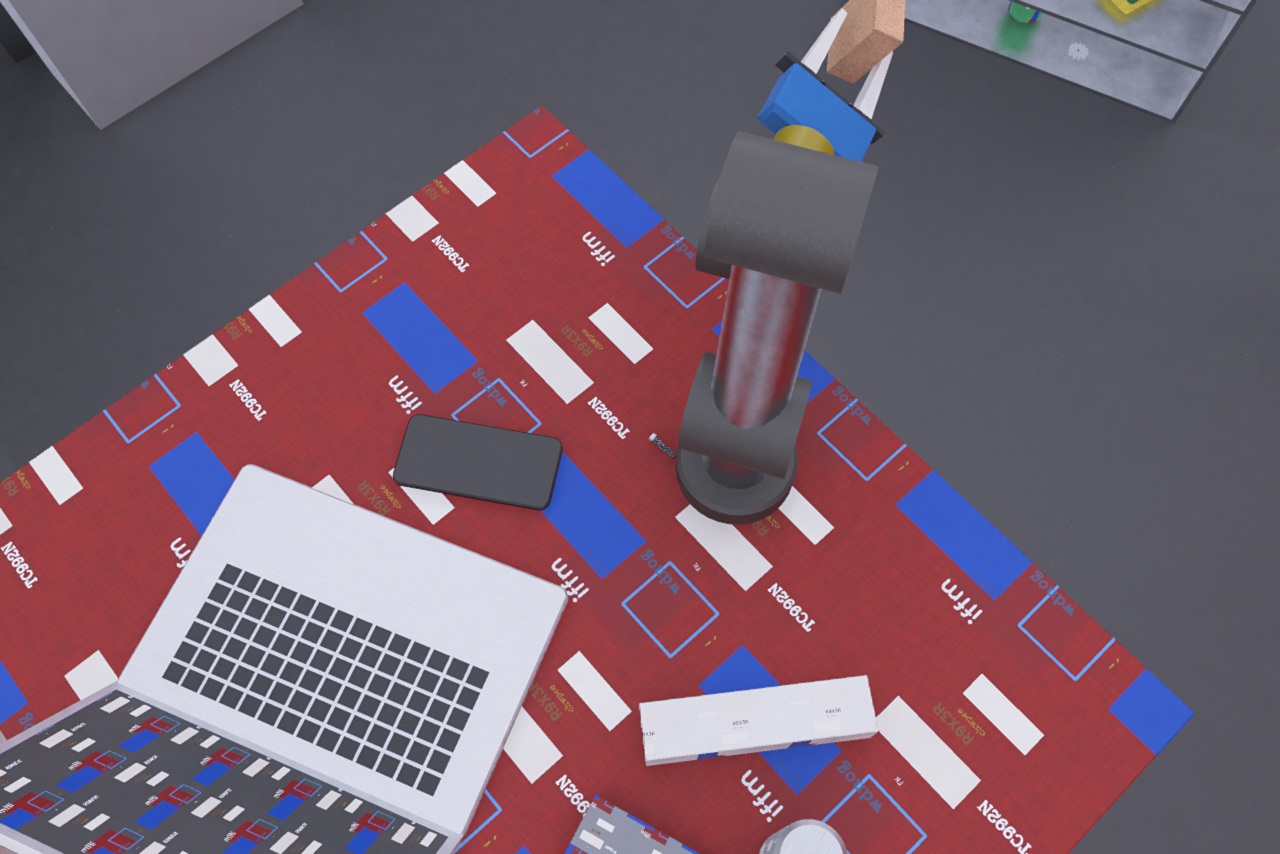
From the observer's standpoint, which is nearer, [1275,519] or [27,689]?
[27,689]

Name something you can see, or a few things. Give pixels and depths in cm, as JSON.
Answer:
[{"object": "box", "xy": [757, 720], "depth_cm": 90.8}, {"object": "laptop", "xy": [293, 694], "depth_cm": 94.7}]

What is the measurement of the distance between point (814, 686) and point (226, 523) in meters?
0.550

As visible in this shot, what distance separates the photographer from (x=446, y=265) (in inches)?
44.56

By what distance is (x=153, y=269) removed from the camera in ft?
6.729

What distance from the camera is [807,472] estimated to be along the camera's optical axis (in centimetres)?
103.7

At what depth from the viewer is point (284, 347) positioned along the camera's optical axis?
1.095 m

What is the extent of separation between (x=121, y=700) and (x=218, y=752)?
4.04 inches

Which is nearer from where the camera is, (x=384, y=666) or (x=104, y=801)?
(x=104, y=801)

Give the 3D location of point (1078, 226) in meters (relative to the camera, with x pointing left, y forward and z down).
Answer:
(-0.828, 2.070, -0.379)

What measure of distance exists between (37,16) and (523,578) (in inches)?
62.34

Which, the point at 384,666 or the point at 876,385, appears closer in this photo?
the point at 384,666

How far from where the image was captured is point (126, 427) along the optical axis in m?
1.062

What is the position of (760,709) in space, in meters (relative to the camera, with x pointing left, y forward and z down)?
(-0.100, 0.912, 0.235)

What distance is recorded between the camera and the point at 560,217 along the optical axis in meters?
1.154

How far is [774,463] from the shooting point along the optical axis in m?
0.891

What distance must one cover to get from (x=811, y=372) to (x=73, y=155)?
174.4 cm

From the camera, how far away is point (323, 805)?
880 mm
